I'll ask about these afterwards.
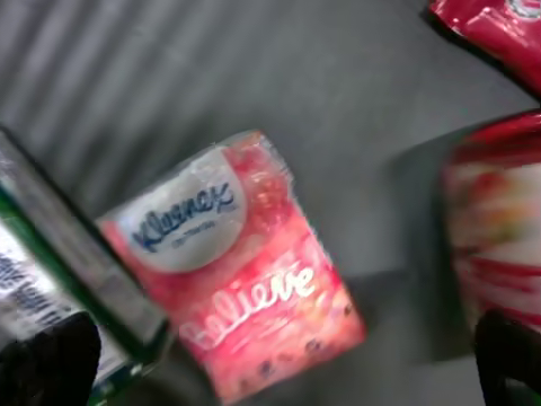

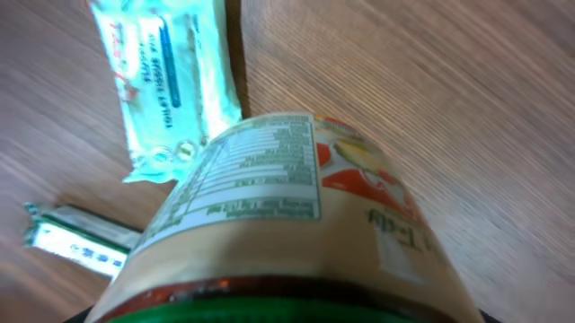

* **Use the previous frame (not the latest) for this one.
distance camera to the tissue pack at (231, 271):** 0.11 meters
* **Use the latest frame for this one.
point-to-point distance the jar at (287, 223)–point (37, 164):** 0.27 meters
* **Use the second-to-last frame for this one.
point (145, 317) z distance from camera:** 0.12 meters
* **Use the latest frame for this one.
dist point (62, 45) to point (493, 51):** 0.29 meters
